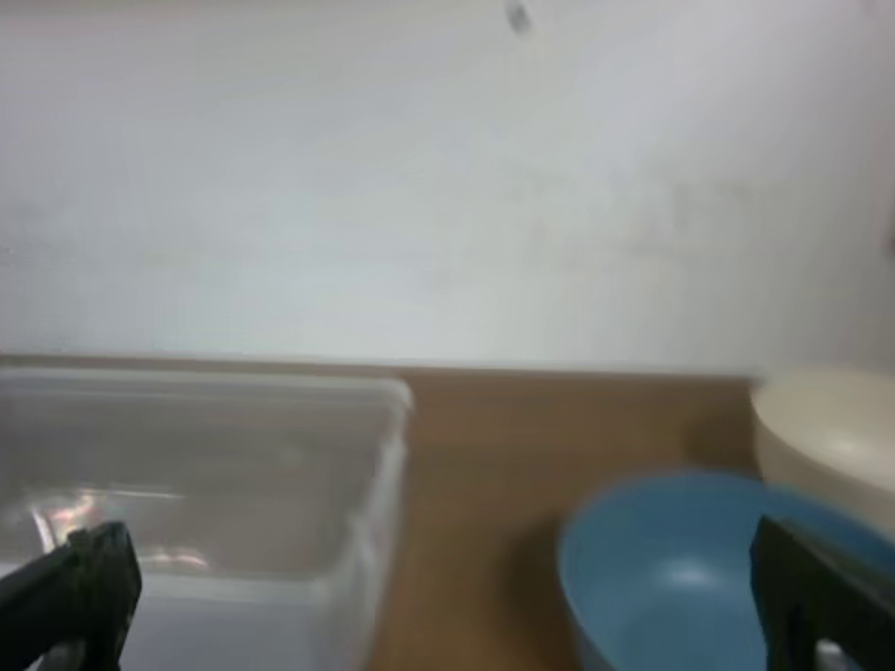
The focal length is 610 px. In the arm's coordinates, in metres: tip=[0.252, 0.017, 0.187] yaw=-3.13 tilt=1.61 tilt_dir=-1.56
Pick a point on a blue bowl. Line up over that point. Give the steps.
Blue bowl: pixel (715, 571)
Spot straight below the gripper: below the image
Error right in the image ≈ 0.154 m
Error up in the image ≈ 0.193 m
Image right, in the arm's axes = (cos(yaw), sin(yaw)) = (cos(-3.13), sin(-3.13)) = (-1.000, -0.012)
Image up, in the arm's axes = (-sin(yaw), cos(yaw)) = (0.012, -1.000)
Move = error right × image right + error up × image up = 0.154 × (-1.000, -0.012) + 0.193 × (0.012, -1.000) = (-0.152, -0.195) m
Target = tip + move = (0.252, 0.017) + (-0.152, -0.195) = (0.100, -0.178) m
Length of the move = √((-0.152)² + (-0.195)²) = 0.247 m
Lined up to begin with (within 0.02 m)? 0.247 ≥ 0.02, so no
